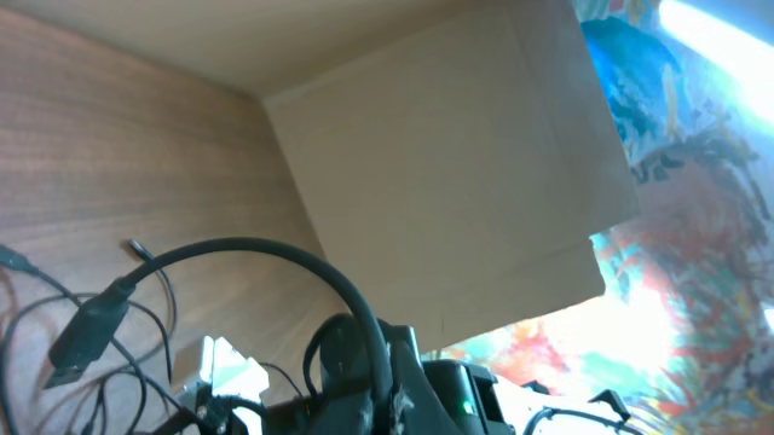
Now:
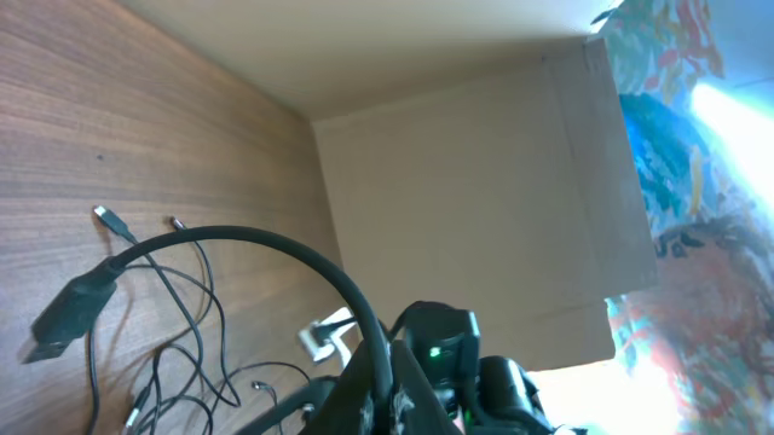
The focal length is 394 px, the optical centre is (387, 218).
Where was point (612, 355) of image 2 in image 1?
[602, 291]
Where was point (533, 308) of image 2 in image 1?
[519, 257]
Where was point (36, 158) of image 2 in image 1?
out of view
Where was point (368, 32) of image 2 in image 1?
out of view
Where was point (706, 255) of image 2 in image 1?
[687, 174]
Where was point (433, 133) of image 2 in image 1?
[391, 92]
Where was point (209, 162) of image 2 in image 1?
[136, 164]
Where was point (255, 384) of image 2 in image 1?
hidden
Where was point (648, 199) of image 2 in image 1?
[625, 127]
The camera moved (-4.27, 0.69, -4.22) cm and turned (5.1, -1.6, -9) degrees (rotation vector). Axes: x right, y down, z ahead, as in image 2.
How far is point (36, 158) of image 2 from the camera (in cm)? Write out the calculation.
Match in image 1: out of view, so can't triangulate
Depth by eye ≈ 31.1 cm
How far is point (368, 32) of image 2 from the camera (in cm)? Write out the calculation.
Match in image 1: out of view, so can't triangulate
Depth by eye ≈ 66.7 cm
